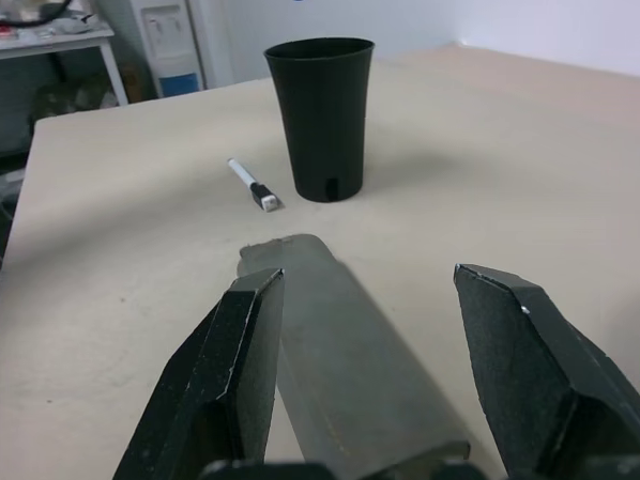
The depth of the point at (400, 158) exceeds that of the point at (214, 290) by 0.137 meters.
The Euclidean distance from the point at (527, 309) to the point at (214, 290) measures 0.211 meters.
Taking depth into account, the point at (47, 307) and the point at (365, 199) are 0.229 meters apart.
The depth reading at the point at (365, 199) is 0.336 meters.
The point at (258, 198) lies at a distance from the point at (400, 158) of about 0.146 meters.
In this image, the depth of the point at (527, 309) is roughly 0.072 meters.
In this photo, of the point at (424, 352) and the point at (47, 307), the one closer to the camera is the point at (424, 352).
